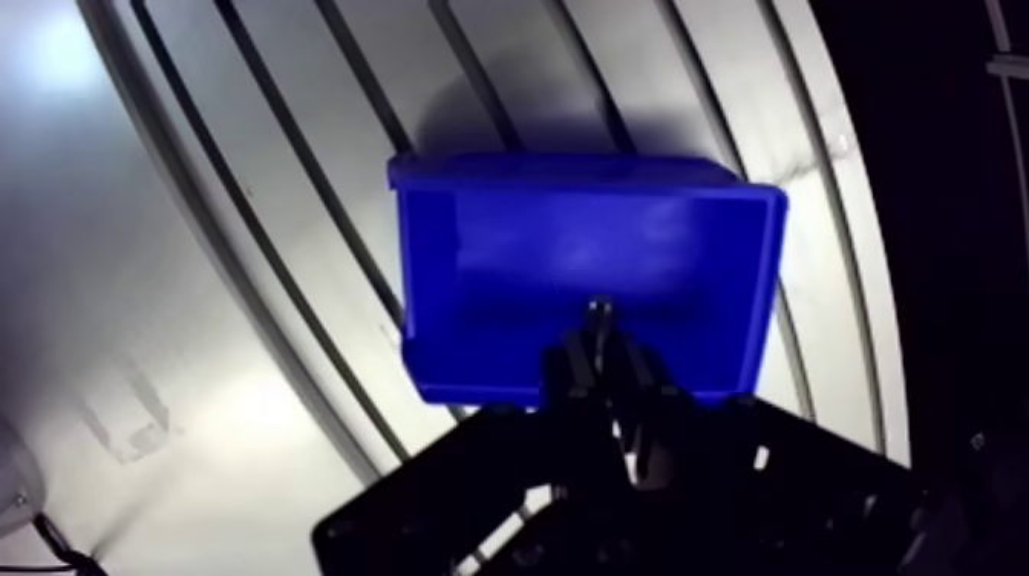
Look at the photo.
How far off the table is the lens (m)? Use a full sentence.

The lens's height over the table is 0.293 metres.

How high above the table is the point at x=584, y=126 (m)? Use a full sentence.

Relative to the table, the height of the point at x=584, y=126 is 0.000 metres.

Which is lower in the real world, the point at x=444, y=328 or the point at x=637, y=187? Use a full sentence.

The one that's lower is the point at x=444, y=328.

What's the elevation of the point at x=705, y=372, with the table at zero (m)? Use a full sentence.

The point at x=705, y=372 is 0.054 metres above the table.

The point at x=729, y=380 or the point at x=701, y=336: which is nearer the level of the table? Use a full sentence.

Of the point at x=729, y=380 and the point at x=701, y=336, the point at x=701, y=336 is lower.

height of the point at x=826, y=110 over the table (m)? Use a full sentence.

The point at x=826, y=110 is 0.000 metres above the table.

